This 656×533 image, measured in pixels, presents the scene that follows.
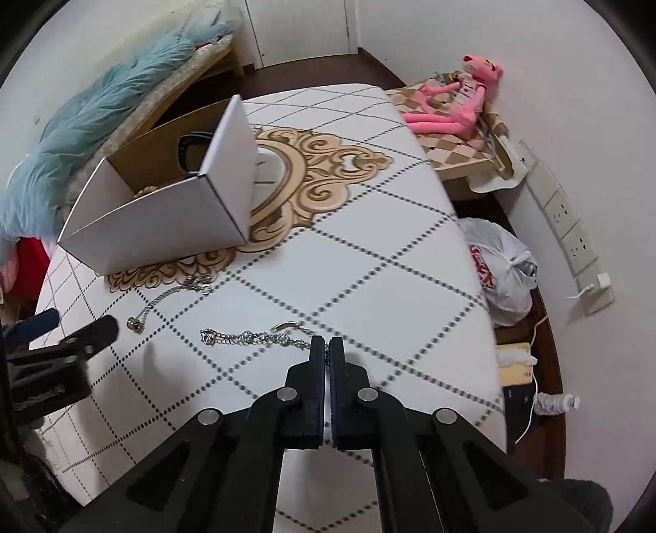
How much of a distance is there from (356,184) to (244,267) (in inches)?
4.26

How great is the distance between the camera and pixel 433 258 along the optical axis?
0.517 ft

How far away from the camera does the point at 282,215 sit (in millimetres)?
187

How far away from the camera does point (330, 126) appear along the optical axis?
0.784 ft

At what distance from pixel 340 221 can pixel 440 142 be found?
563 millimetres

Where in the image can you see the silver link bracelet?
(250, 337)

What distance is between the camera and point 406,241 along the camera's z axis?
16.5 cm

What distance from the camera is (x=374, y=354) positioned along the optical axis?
13.5 centimetres

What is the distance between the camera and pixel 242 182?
6.87 inches

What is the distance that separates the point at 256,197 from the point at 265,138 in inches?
3.79

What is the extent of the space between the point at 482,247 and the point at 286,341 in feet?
1.593

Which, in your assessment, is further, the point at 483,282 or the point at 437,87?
the point at 437,87

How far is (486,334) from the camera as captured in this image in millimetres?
131

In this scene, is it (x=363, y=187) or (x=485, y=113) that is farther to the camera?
(x=485, y=113)

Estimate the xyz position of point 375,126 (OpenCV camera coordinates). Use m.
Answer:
(0.052, -0.163, 0.232)

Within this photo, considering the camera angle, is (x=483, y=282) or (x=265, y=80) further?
(x=265, y=80)

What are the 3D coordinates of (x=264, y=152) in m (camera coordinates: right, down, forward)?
(-0.063, -0.128, 0.229)

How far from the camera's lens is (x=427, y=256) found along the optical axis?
158 millimetres
